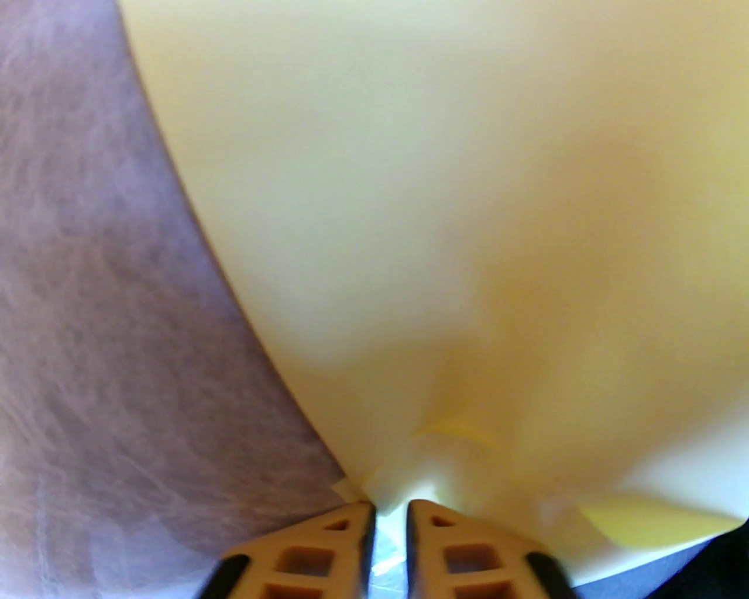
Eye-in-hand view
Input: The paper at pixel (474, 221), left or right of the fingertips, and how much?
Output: Right: 19mm.
